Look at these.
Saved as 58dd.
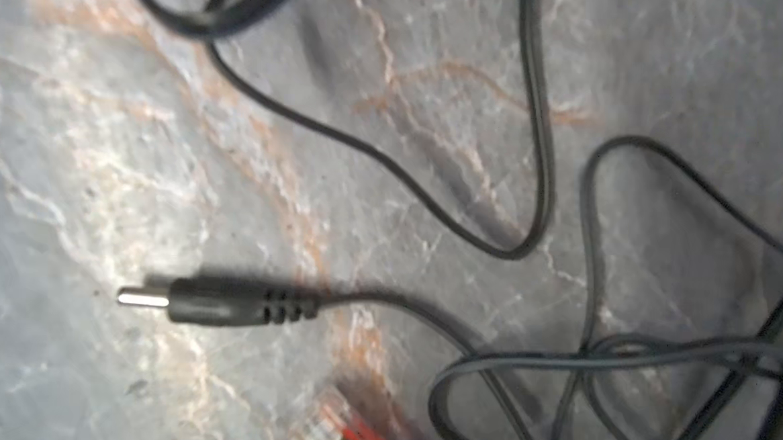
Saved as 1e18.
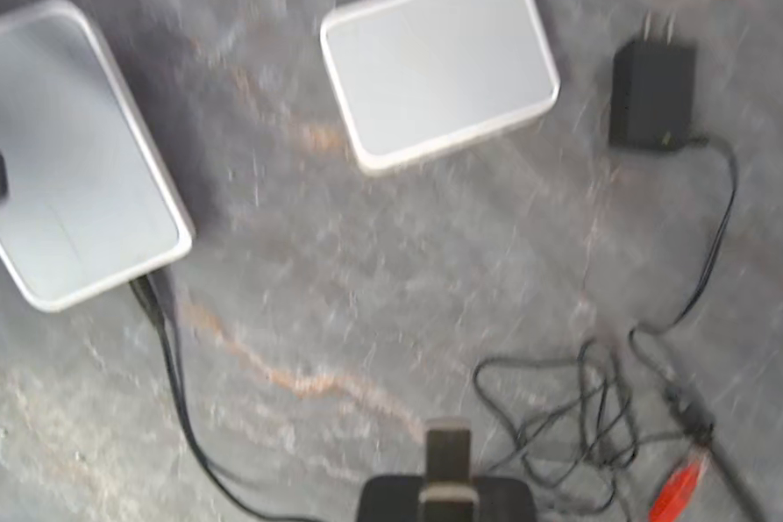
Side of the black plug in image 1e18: right.
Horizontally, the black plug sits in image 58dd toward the left.
